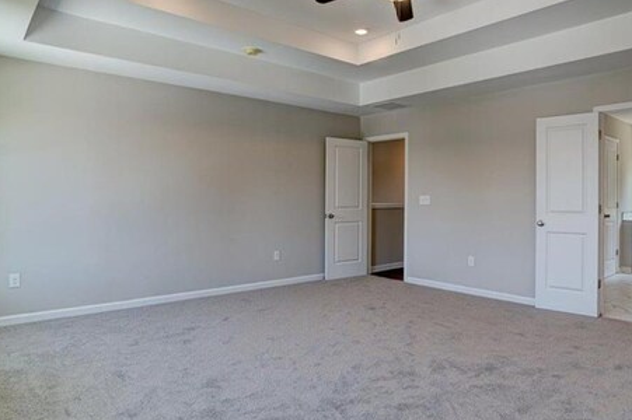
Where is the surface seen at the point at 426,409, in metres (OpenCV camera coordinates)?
(0.63, 1.12, 2.63)

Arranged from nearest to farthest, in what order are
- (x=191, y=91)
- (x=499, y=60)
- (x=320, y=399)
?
(x=320, y=399) → (x=499, y=60) → (x=191, y=91)

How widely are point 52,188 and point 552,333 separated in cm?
479

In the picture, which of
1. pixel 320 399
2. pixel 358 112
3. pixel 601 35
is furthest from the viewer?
pixel 358 112

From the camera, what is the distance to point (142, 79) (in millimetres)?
5022

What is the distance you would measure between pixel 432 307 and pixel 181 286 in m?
2.82

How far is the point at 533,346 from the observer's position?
12.0 feet

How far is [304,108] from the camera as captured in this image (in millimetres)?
6393

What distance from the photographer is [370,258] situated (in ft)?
24.0

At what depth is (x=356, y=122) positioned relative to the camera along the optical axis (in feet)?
23.2

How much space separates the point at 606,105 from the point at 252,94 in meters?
3.85

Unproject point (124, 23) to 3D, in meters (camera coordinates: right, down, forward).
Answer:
(-1.68, -1.65, 4.15)

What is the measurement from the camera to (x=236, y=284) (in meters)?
5.86

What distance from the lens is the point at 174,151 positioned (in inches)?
210

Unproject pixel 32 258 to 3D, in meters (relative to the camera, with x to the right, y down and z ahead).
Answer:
(-2.63, 0.44, 4.53)

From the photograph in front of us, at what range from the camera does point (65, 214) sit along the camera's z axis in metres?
4.67

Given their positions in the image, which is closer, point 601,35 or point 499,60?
point 601,35

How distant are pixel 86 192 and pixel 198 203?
1186 mm

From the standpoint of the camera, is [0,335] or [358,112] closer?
[0,335]

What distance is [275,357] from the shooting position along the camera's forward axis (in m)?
3.51

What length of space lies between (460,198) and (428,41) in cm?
216

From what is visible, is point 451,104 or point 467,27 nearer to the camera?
point 467,27

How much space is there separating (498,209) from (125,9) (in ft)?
14.2
